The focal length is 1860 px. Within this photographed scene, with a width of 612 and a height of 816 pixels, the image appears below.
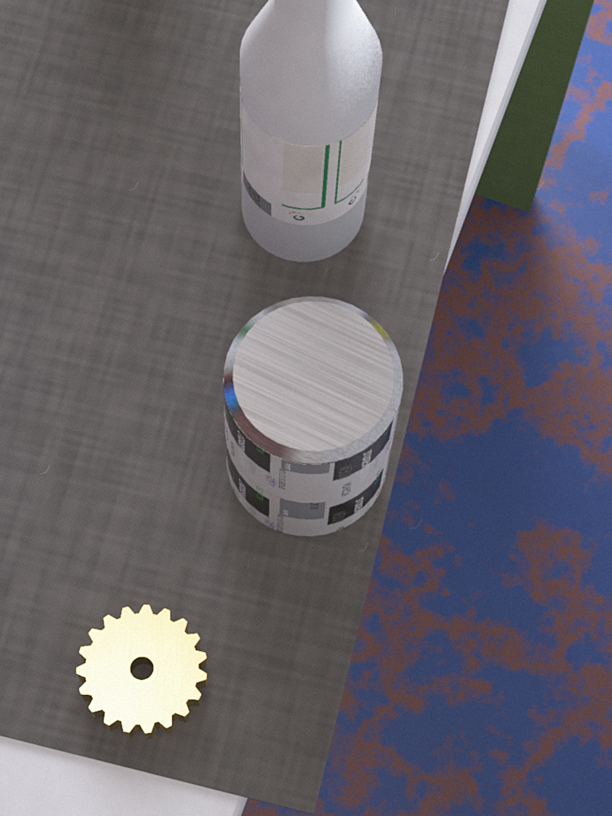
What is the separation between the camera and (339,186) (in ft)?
2.740

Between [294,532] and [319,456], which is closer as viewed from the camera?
[319,456]

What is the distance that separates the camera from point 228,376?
2.502 ft

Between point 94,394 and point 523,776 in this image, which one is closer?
point 94,394

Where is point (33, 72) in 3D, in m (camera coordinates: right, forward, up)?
(-0.137, 0.934, 0.169)

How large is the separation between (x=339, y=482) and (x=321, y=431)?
36 mm

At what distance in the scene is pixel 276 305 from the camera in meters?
0.775

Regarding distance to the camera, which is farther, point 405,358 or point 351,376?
point 405,358

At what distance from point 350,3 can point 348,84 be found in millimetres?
41

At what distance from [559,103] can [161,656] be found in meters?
0.943

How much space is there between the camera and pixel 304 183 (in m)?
0.825

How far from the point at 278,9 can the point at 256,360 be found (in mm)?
141

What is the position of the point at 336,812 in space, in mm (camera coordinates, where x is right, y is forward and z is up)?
(27, 1616, -351)

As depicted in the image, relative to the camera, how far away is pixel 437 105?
0.934 metres

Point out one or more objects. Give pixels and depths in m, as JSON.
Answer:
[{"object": "can", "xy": [310, 414], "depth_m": 0.756}]

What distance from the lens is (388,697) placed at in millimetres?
1653

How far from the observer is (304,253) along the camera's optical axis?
892mm

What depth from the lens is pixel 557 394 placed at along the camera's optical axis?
176.0cm
